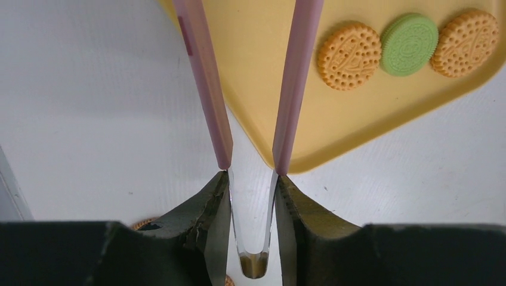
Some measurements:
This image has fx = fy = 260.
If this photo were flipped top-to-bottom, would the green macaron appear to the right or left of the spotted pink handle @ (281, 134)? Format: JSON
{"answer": "right"}
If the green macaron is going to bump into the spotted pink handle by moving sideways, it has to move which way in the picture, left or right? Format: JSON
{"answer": "left"}
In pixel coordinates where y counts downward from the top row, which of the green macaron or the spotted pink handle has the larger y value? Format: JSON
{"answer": "the spotted pink handle"}
